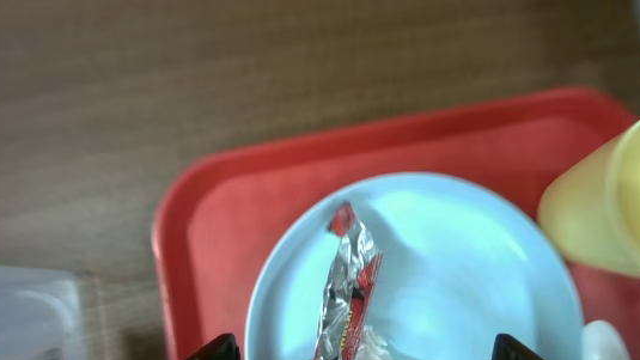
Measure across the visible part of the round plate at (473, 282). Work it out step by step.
True size: about 18.0 cm
Opposite edges: (251, 301), (578, 301)
Size in pixels = 578 - 251 = 327 px
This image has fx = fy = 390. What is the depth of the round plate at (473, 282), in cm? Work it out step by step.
Depth = focal length * true size / size in pixels = 390 * 18.0 / 327 = 21.5 cm
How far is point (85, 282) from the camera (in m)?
0.234
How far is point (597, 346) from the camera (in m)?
0.220
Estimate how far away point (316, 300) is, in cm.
22.7
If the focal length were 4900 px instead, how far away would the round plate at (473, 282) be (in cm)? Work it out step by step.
Depth = focal length * true size / size in pixels = 4900 * 18.0 / 327 = 269.7 cm
